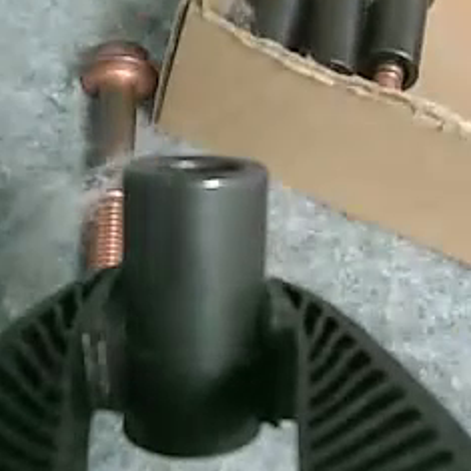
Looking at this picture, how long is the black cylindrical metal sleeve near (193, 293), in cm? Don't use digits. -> Four centimetres.
